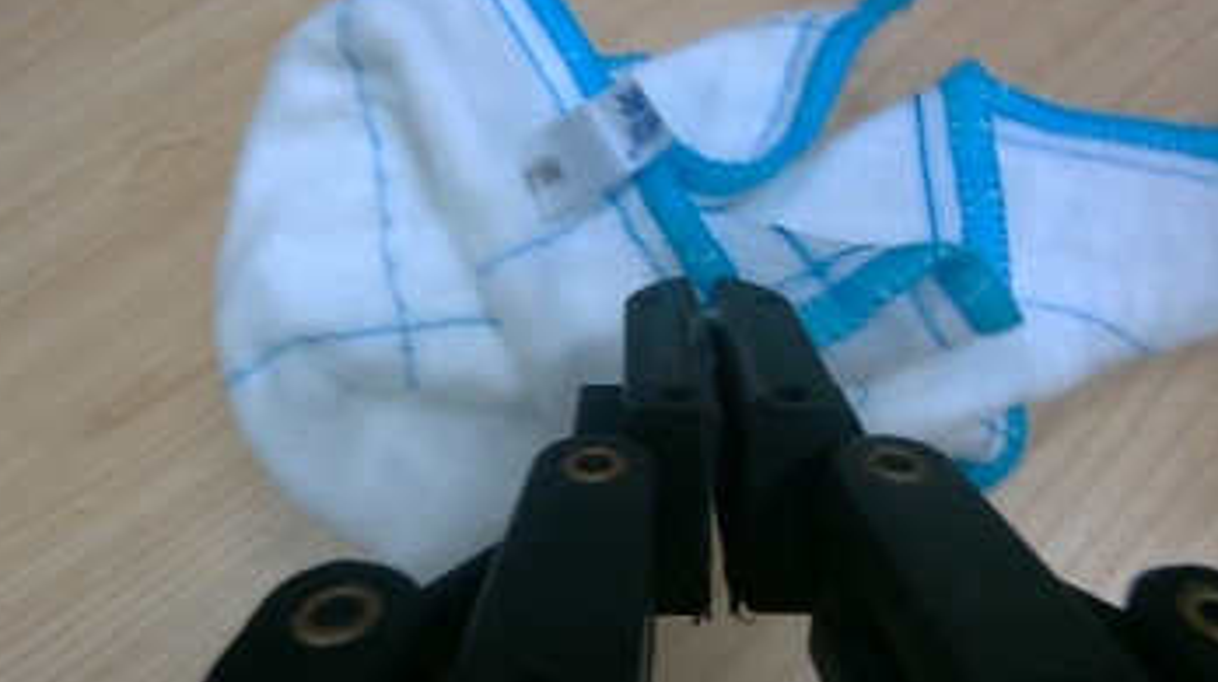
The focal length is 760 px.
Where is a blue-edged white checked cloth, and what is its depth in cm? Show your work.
Pixel: (1009, 239)
Endpoints: (221, 295), (1193, 126)
Apparent span = √((1193 - 221)² + (295 - 126)²) = 987 px
True span ≈ 17.9 cm
Depth = focal length × true span / apparent span = 760 × 17.9 / 987 = 13.8 cm
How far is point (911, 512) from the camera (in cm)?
6.5
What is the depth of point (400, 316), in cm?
12.6
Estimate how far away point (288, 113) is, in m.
0.127
